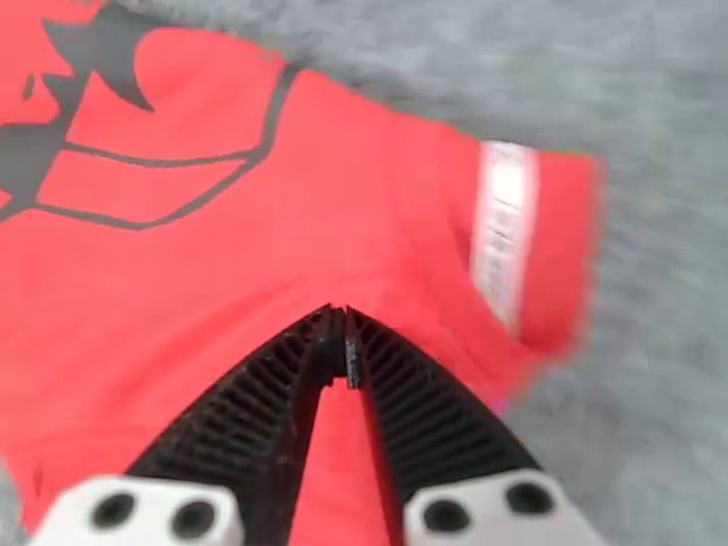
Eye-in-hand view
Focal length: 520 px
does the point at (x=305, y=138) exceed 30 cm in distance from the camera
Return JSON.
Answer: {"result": false}
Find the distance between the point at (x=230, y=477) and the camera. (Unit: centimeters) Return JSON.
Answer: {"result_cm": 8.2}
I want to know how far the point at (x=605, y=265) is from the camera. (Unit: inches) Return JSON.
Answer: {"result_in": 6.6}
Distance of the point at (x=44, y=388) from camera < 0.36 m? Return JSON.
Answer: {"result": true}
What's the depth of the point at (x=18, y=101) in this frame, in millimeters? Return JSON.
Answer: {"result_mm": 149}
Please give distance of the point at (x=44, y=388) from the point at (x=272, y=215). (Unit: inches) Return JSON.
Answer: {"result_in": 3.9}
